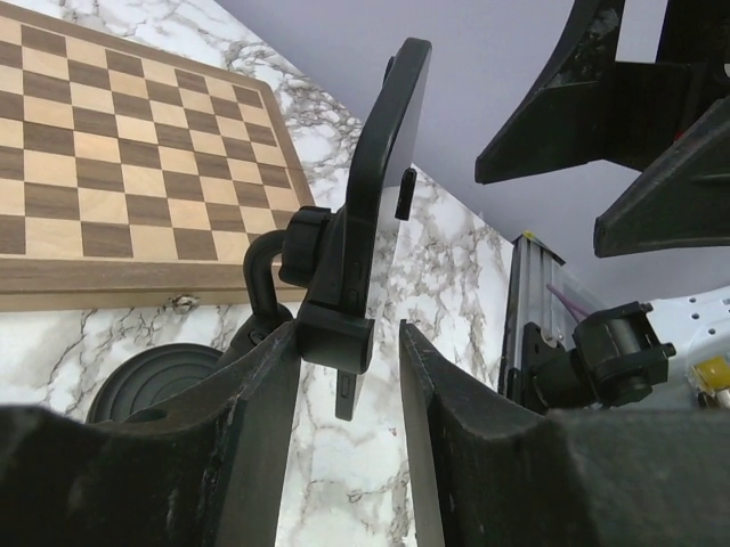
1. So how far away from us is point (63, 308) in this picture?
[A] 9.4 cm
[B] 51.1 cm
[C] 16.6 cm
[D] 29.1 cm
D
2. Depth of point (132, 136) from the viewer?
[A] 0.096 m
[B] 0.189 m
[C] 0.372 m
C
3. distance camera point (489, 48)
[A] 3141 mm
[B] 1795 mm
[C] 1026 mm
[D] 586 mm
D
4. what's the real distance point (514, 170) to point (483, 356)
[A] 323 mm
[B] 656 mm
A
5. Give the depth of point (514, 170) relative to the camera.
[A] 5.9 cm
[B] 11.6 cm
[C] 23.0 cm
C
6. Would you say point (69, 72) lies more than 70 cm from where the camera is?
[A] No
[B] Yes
A
